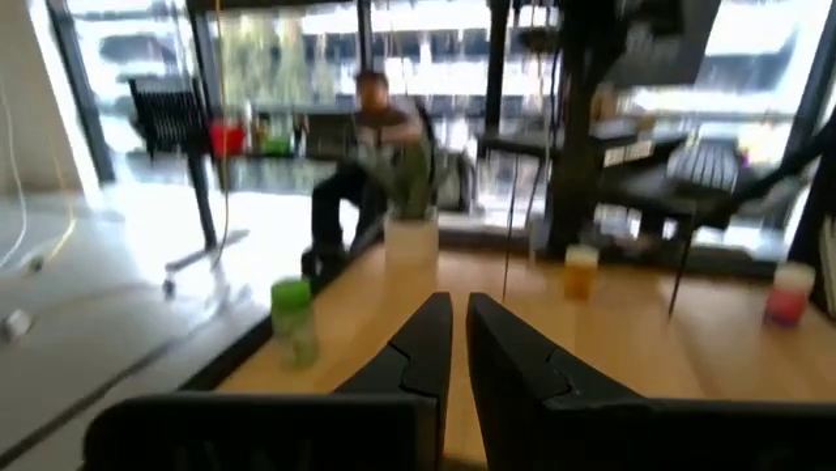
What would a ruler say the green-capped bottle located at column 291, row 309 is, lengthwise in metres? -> ~0.102 meters.
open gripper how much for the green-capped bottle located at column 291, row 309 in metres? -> ~0.043 meters.
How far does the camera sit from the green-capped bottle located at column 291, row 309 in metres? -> ~0.466 meters.
